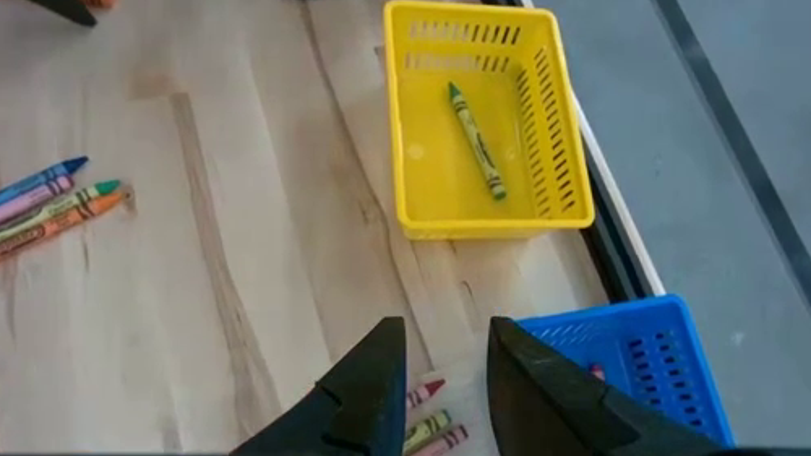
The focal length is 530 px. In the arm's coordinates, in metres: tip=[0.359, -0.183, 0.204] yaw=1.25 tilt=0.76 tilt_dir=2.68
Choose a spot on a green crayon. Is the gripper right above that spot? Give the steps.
Green crayon: at (30, 219)
Spot straight below the gripper: (382, 432)
Offset right in the picture: about -0.206 m
Offset up in the picture: about 0.111 m
Picture right, in the arm's axes = (cos(yaw), sin(yaw)) = (cos(1.25), sin(1.25)) = (0.315, 0.949)
Picture up, in the arm's axes = (-sin(yaw), cos(yaw)) = (-0.949, 0.315)
Move = offset right * picture right + offset up * picture up = -0.206 * (0.315, 0.949) + 0.111 * (-0.949, 0.315) = (-0.170, -0.161) m
Target = tip + move = (0.359, -0.183) + (-0.170, -0.161) = (0.189, -0.344) m
Length of the move = sqrt((-0.170)^2 + (-0.161)^2) = 0.234 m
Lined up (within 0.02 m)? 0.234 >= 0.02, so no
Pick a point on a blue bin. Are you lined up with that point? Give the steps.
Blue bin: at (635, 336)
Spot straight below the gripper: (382, 432)
Offset right in the picture: about 0.152 m
Offset up in the picture: about 0.056 m
Picture right, in the arm's axes = (cos(yaw), sin(yaw)) = (cos(1.25), sin(1.25)) = (0.315, 0.949)
Picture up, in the arm's axes = (-sin(yaw), cos(yaw)) = (-0.949, 0.315)
Move = offset right * picture right + offset up * picture up = 0.152 * (0.315, 0.949) + 0.056 * (-0.949, 0.315) = (-0.005, 0.162) m
Target = tip + move = (0.359, -0.183) + (-0.005, 0.162) = (0.354, -0.021) m
Length of the move = sqrt((-0.005)^2 + 0.162^2) = 0.162 m
Lined up (within 0.02 m)? 0.162 >= 0.02, so no
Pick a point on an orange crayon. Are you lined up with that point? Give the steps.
Orange crayon: at (80, 213)
Spot straight below the gripper: (382, 432)
Offset right in the picture: about -0.181 m
Offset up in the picture: about 0.117 m
Picture right, in the arm's axes = (cos(yaw), sin(yaw)) = (cos(1.25), sin(1.25)) = (0.315, 0.949)
Picture up, in the arm's axes = (-sin(yaw), cos(yaw)) = (-0.949, 0.315)
Move = offset right * picture right + offset up * picture up = -0.181 * (0.315, 0.949) + 0.117 * (-0.949, 0.315) = (-0.168, -0.135) m
Target = tip + move = (0.359, -0.183) + (-0.168, -0.135) = (0.191, -0.318) m
Length of the move = sqrt((-0.168)^2 + (-0.135)^2) = 0.216 m
Lined up (within 0.02 m)? 0.216 >= 0.02, so no
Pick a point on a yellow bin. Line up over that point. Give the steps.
Yellow bin: at (477, 47)
Spot straight below the gripper: (382, 432)
Offset right in the picture: about 0.056 m
Offset up in the picture: about 0.248 m
Picture right, in the arm's axes = (cos(yaw), sin(yaw)) = (cos(1.25), sin(1.25)) = (0.315, 0.949)
Picture up, in the arm's axes = (-sin(yaw), cos(yaw)) = (-0.949, 0.315)
Move = offset right * picture right + offset up * picture up = 0.056 * (0.315, 0.949) + 0.248 * (-0.949, 0.315) = (-0.218, 0.131) m
Target = tip + move = (0.359, -0.183) + (-0.218, 0.131) = (0.141, -0.052) m
Length of the move = sqrt((-0.218)^2 + 0.131^2) = 0.254 m
Lined up before moving (within 0.02 m)? 0.254 >= 0.02, so no
